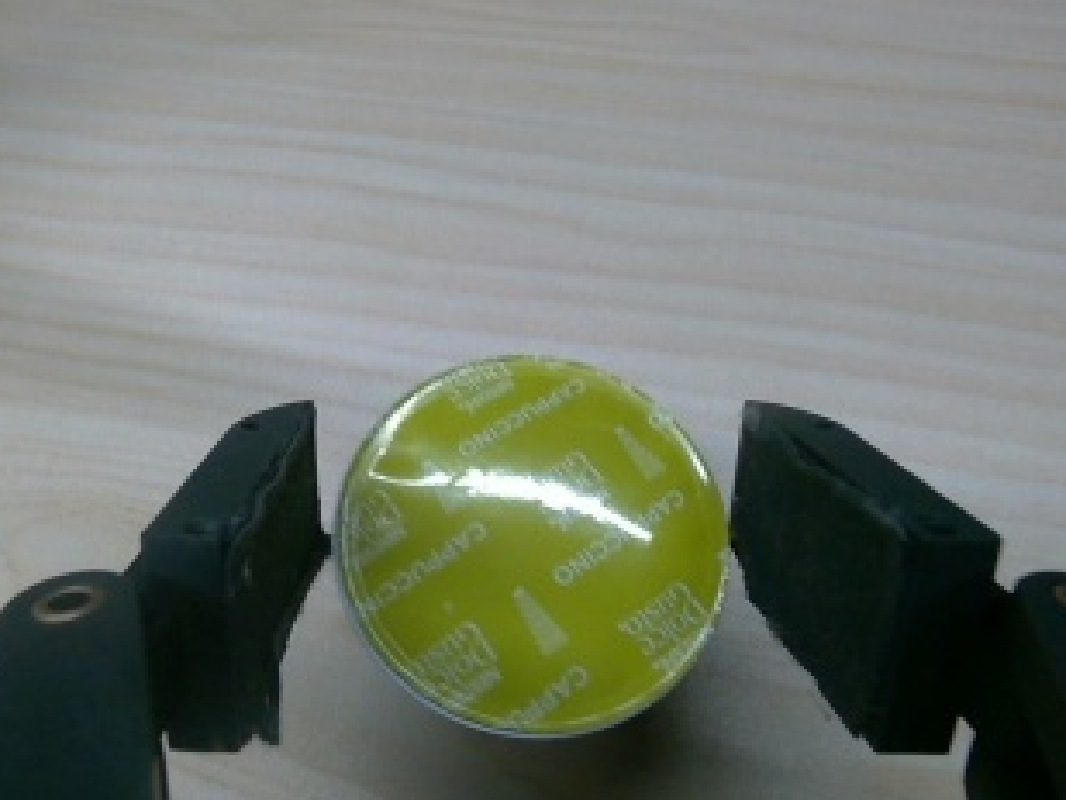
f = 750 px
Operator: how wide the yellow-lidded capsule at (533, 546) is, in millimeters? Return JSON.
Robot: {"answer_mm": 44}
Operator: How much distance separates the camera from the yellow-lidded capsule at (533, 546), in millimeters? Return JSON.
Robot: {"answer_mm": 84}
